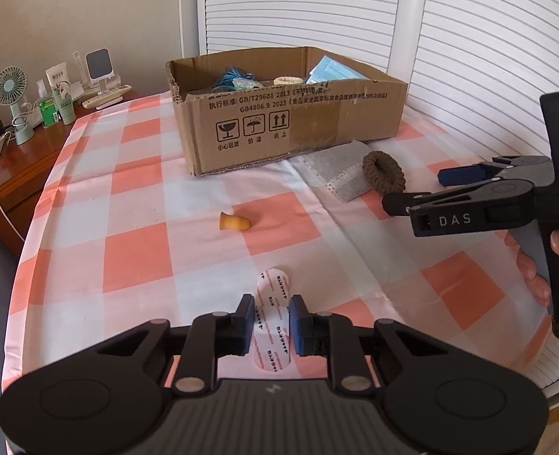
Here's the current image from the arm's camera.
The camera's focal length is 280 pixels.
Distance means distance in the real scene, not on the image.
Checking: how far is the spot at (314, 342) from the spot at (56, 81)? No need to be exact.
Somewhere around 73 cm.
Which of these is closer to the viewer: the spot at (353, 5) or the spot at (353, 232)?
The spot at (353, 232) is closest.
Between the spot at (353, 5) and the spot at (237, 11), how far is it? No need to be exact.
Looks like 41 cm.
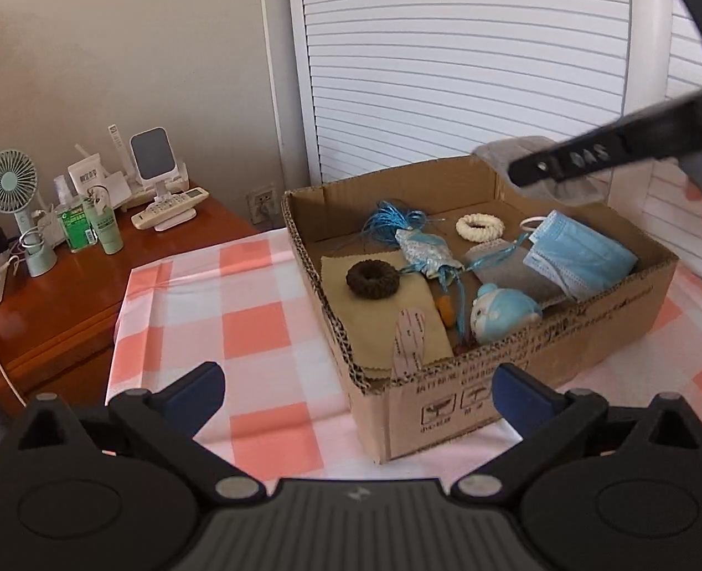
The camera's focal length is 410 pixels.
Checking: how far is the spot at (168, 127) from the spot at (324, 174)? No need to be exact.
Somewhere around 41 cm.
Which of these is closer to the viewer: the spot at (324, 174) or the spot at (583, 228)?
The spot at (583, 228) is closest.
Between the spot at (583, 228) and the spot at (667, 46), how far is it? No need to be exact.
Looks like 28 cm.
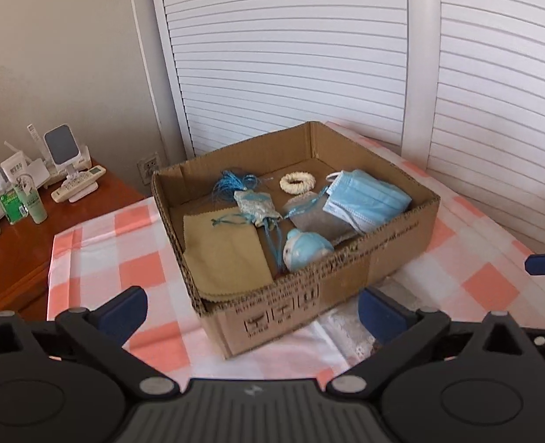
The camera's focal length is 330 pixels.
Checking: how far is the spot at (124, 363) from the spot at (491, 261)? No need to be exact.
Somewhere around 39 cm.
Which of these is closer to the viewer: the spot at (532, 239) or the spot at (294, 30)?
The spot at (532, 239) is closest.
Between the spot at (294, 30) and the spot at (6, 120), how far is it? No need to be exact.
Looks like 75 cm.
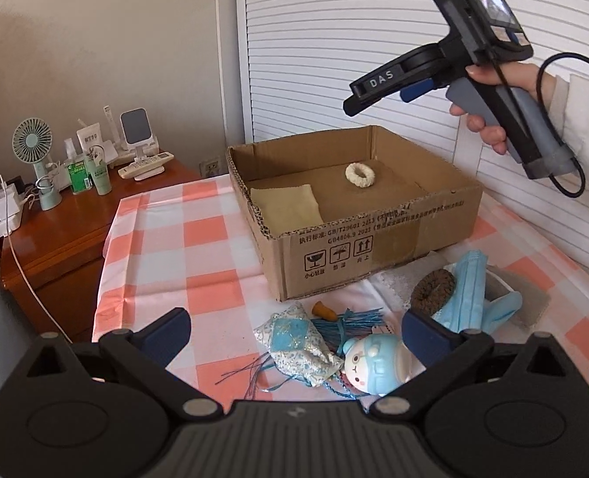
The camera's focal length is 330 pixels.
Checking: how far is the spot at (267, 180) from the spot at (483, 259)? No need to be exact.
Somewhere around 34 cm.
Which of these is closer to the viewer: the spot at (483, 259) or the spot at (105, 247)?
The spot at (483, 259) is closest.
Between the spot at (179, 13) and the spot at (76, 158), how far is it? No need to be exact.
Looks like 54 cm.
